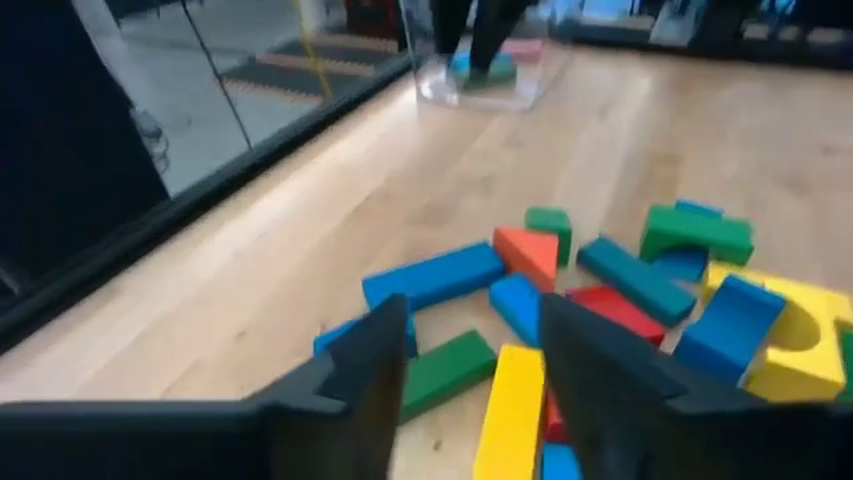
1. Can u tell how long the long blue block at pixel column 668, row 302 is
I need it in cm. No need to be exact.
Probably 7 centimetres.
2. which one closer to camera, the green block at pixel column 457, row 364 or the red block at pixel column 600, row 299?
The green block, I think.
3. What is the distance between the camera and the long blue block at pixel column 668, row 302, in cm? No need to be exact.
That's 25 centimetres.
